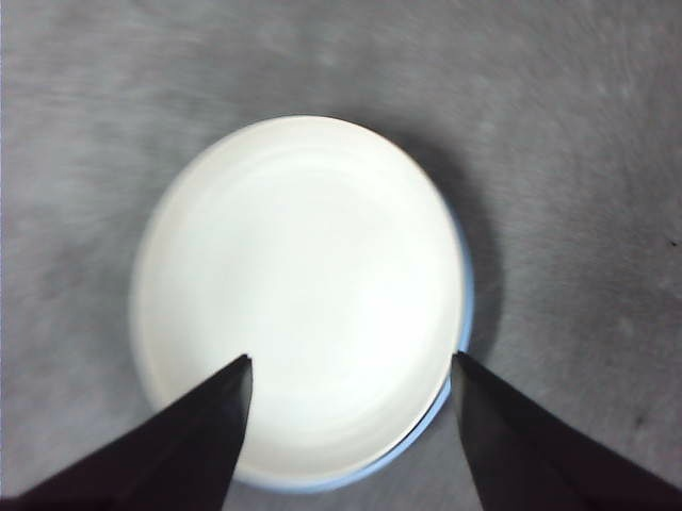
How far back from point (111, 480) is point (200, 468) along the optical axis?
0.020 metres
How far back from point (519, 79) is point (195, 103) along the optical axis?
0.113 metres
How far back from point (98, 343) is point (124, 89) along the optical axis?
0.065 metres
How much distance separates the camera from point (621, 342)?
0.220 metres
Length of the straight line joining point (519, 79) and point (195, 103)?
0.247 metres
